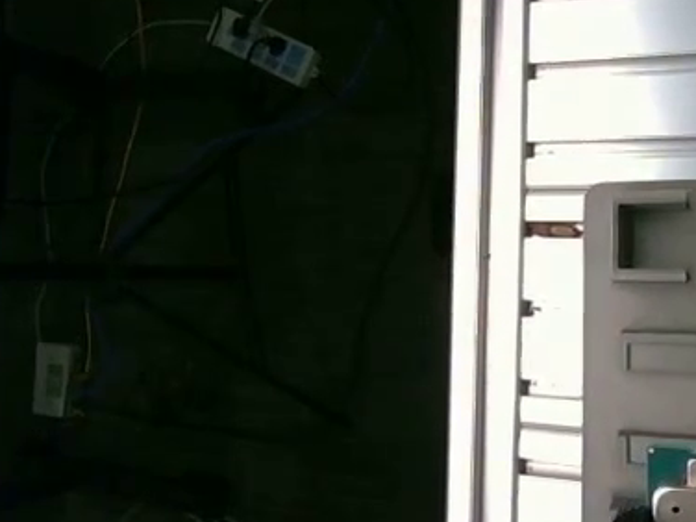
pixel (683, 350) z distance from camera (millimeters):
311
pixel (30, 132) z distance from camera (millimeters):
1524
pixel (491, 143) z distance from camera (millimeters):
358
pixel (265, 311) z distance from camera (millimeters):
1290
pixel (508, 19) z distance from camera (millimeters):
354
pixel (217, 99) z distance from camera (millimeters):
1342
